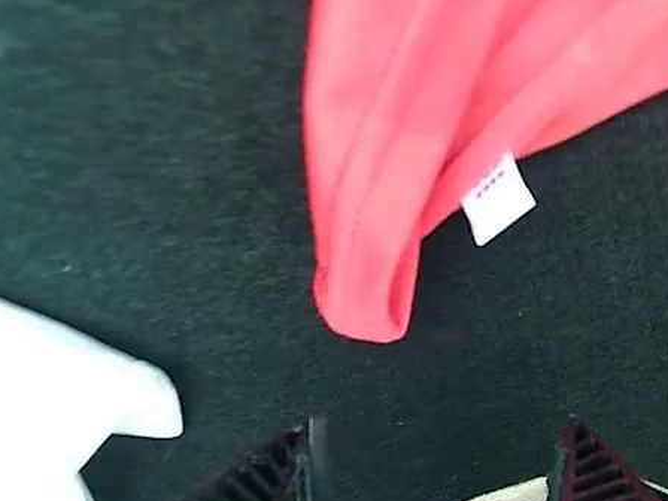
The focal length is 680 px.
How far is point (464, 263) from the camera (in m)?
0.179
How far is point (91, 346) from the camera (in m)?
0.178
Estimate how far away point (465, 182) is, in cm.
16.2
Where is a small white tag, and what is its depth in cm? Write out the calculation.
Pixel: (495, 199)
Edges: (468, 218), (523, 177)
Span in pixels = sqrt((523 - 468)^2 + (218 - 177)^2) = 69 px
Actual span ≈ 1.6 cm
Depth = focal length * actual span / span in pixels = 680 * 1.6 / 69 = 15.8 cm
